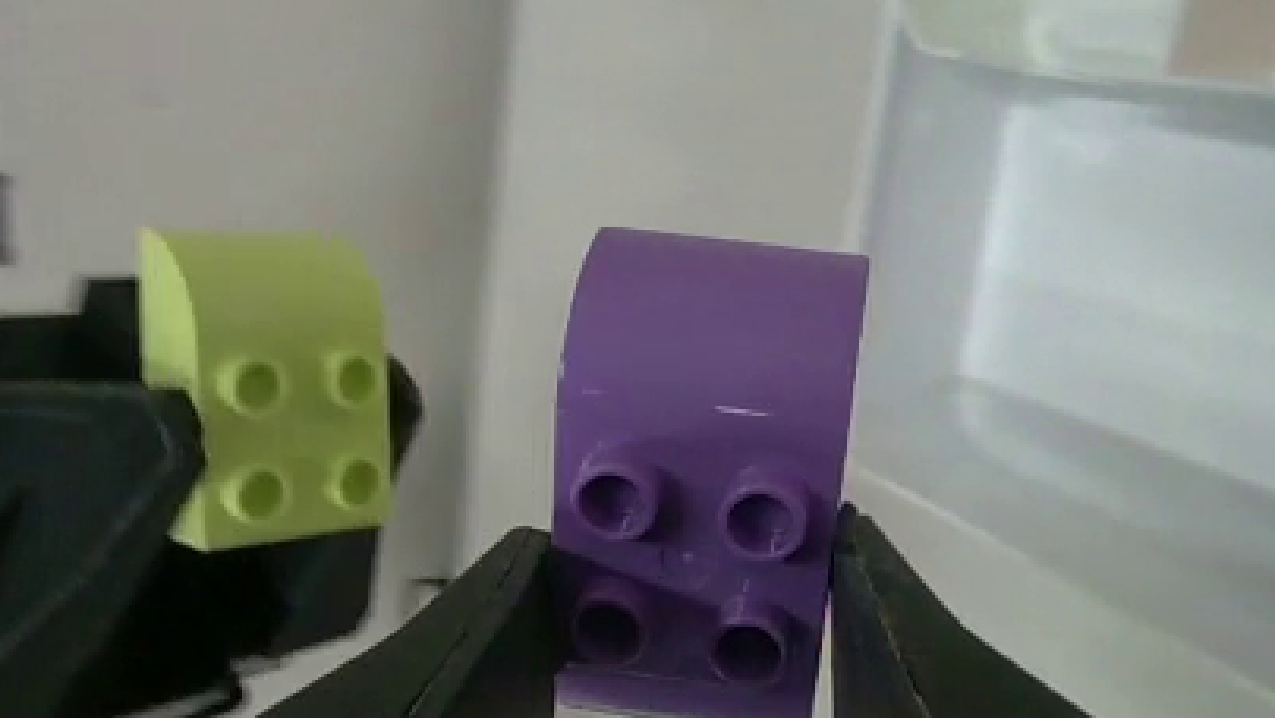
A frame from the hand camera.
<question>Which of the small green brick seen at [262, 322] and the purple brick seen at [709, 363] is the camera farther from?</question>
<answer>The small green brick</answer>
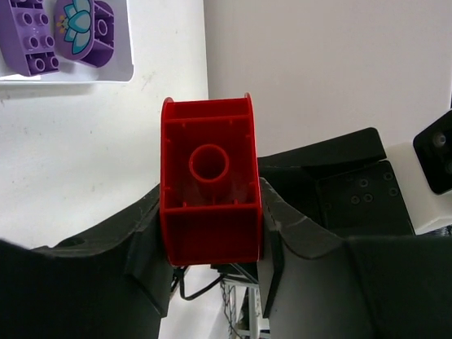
<question>Which of the red lego seen at [211, 214] and the purple brick seen at [19, 17] is the camera farther from?</question>
<answer>The purple brick</answer>
